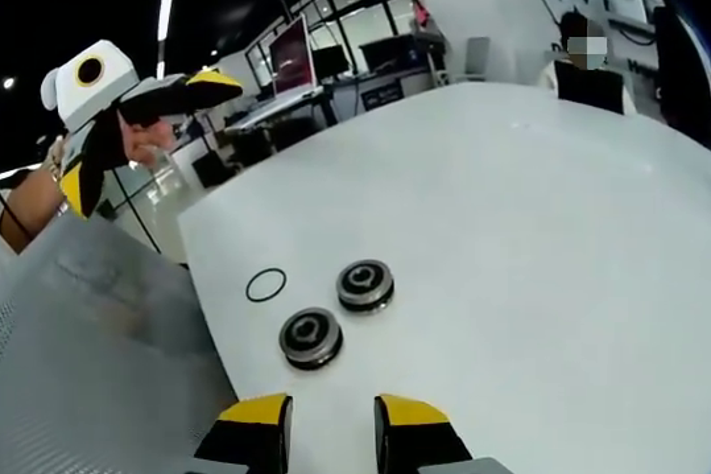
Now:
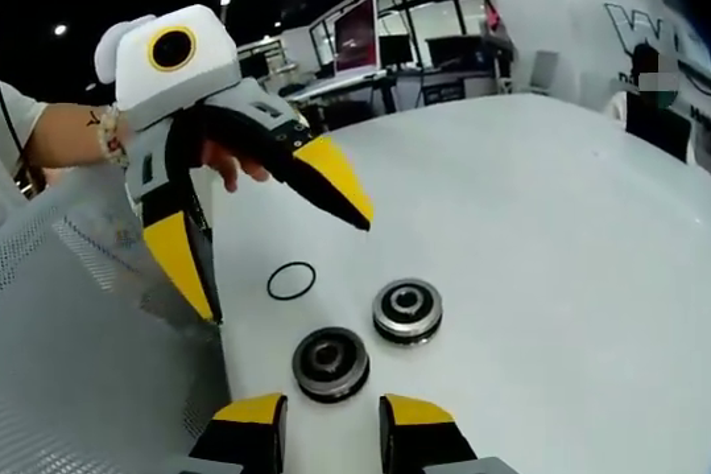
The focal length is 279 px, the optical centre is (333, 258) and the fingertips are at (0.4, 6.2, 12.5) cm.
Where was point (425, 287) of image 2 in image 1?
[376, 264]
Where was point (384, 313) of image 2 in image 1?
[345, 289]
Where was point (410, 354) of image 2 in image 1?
[372, 319]
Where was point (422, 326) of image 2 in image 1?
[378, 293]
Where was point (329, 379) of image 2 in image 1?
[310, 347]
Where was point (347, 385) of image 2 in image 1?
[326, 348]
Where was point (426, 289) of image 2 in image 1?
[377, 266]
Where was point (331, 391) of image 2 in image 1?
[314, 356]
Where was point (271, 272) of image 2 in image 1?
[247, 282]
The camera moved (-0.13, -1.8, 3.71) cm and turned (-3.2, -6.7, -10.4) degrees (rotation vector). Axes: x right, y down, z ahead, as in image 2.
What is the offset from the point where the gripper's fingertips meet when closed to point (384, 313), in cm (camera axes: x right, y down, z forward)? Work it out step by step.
Match in image 1: (345, 289)
Lens distortion: small
Corrected for the turn = (345, 289) rotated by (3.2, 6.7, 10.4) degrees = (373, 278)
Disparity in y = 278 − 313 = -35 px
Pixels from centre = 278 − 258 = 20 px
Depth = (focal length × move down − pixels from centre × move ahead) / disparity = (279 × (-1.8) − 20 × 3.71) / (-35) = (-502.2 − 74.2) / (-35) = -576.4 / (-35) = 16.5 cm
Right of the camera = (x − centre x) × depth / focal length = (384 − 333) × 16.5 / 279 = 3.0 cm
Down from the camera = (y − centre y) × depth / focal length = (313 − 258) × 16.5 / 279 = 3.3 cm
From the fingertips = (right, down, depth) − fingertips = (3.0, 3.3, 16.5) − (0.4, 6.2, 12.5) = (2.6, -2.9, 4.0) cm
Is that point where the fingertips would close? no
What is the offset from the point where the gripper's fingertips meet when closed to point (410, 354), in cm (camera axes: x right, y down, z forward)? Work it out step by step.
Match in image 1: (372, 319)
Lens distortion: too large to triangulate
Depth ≈ 15.3 cm
Right of the camera ≈ 4.5 cm
Down from the camera ≈ 5.7 cm
From the fingertips = (right, down, depth) − fingertips = (4.5, 5.7, 15.3) − (0.4, 6.2, 12.5) = (4.1, -0.5, 2.8) cm
Is that point where the fingertips would close? no
